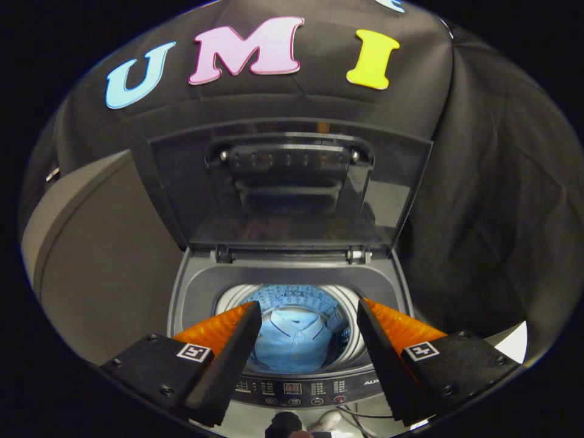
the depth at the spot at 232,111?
52.6 cm
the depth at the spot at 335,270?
33.0 cm
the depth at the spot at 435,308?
60.1 cm
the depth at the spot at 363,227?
31.2 cm
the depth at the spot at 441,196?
58.6 cm
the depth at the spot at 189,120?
52.2 cm
